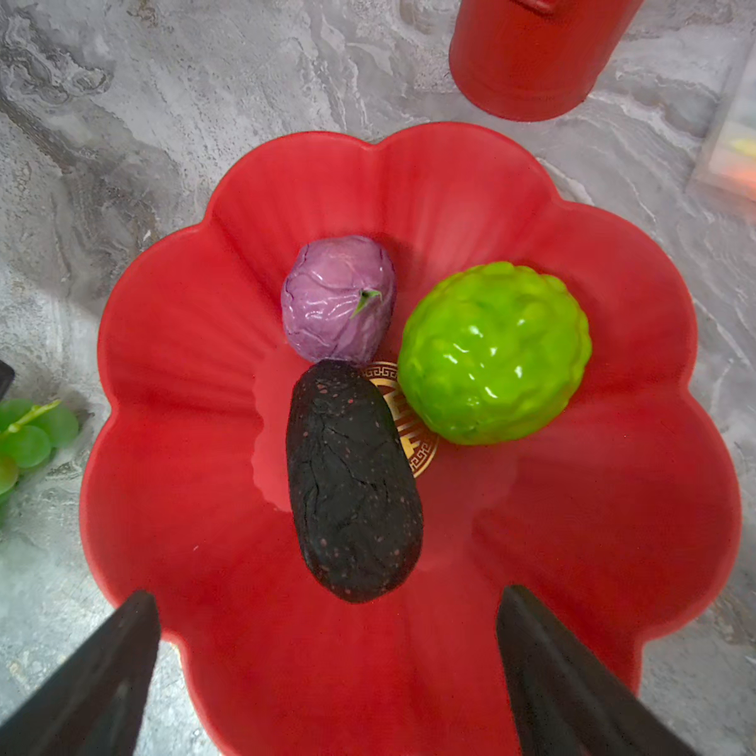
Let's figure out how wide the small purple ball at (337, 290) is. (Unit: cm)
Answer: 5 centimeters
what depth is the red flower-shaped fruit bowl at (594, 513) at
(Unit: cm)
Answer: 18 centimeters
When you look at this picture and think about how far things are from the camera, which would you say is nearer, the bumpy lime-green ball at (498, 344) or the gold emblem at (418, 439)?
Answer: the bumpy lime-green ball
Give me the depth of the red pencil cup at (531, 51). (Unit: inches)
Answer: 9 inches
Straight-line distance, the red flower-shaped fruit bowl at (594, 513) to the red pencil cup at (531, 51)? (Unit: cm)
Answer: 21 centimeters
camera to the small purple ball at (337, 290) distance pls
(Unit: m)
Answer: 0.18 meters
